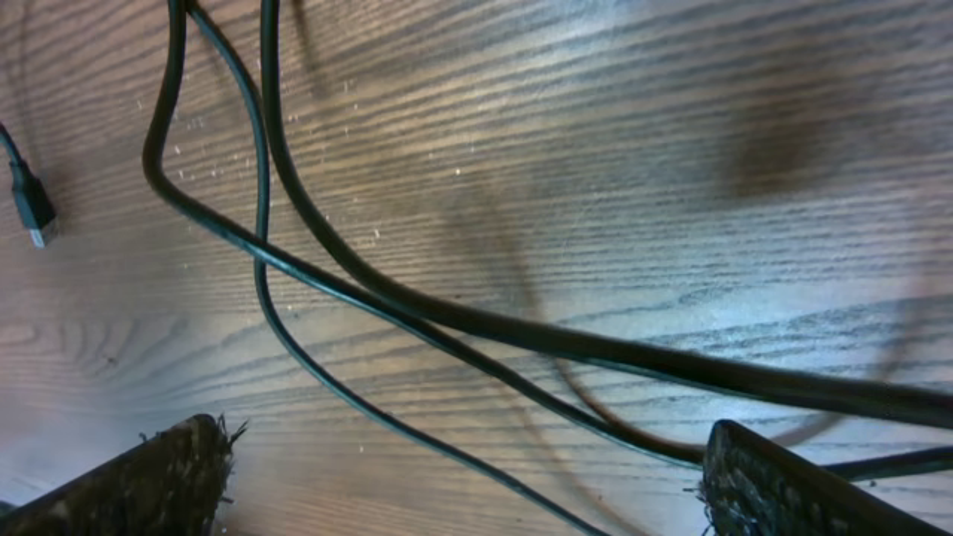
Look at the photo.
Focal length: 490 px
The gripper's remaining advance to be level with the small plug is 163 mm.
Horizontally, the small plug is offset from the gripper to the left.
